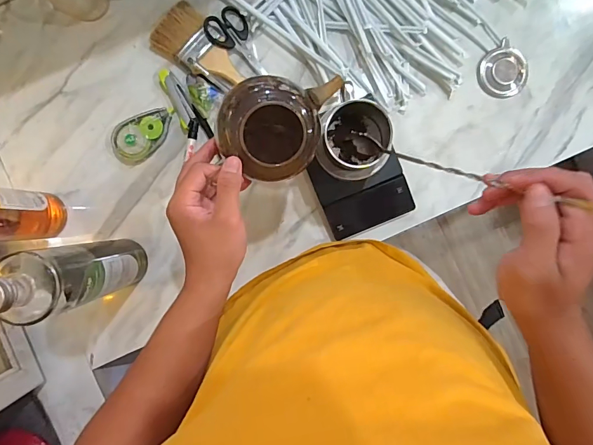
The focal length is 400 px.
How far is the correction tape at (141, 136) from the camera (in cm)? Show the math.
Edge pixels: (111, 147), (172, 117)
Actual span ≈ 10.3 cm
Span in pixels = √((172 - 111)² + (147 - 117)²) = 68 px
Distance = focal length · actual span / span in pixels = 400 · 10.3 / 68 = 60.6 cm
